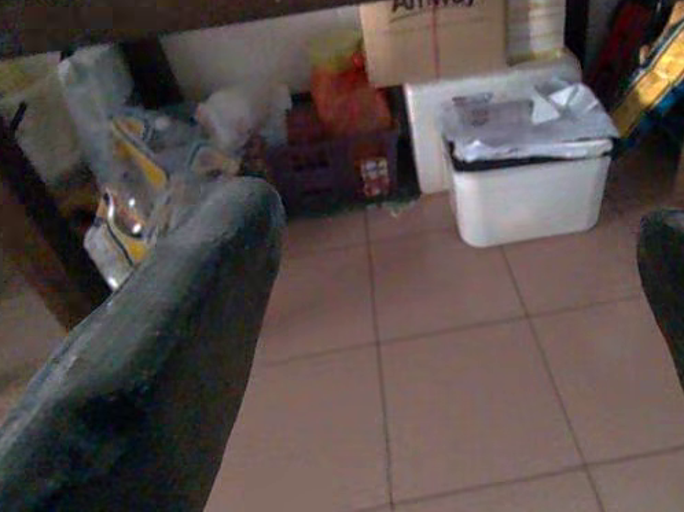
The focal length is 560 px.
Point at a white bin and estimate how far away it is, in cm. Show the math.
Pixel: (528, 202)
Opposite edges: (451, 204), (605, 185)
Apparent size = sqrt((605 - 451)**2 + (204 - 185)**2) = 155 px
Physical size ~ 28.9 cm
Depth = focal length * physical size / apparent size = 560 * 28.9 / 155 = 104.4 cm
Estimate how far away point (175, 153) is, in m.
1.05
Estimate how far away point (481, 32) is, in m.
1.08
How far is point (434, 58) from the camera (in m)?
1.09
